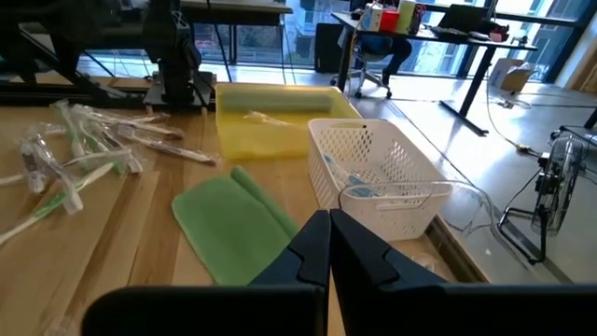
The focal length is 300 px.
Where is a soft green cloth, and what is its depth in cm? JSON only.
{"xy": [239, 230], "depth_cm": 36.5}
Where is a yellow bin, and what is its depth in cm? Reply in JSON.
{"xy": [264, 111], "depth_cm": 65.0}
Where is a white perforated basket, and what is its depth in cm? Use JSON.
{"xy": [376, 155], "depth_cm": 51.9}
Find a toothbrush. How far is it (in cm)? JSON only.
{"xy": [98, 173], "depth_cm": 41.1}
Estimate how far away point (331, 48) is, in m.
3.354
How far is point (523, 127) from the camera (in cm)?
305.8
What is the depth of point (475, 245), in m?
1.593
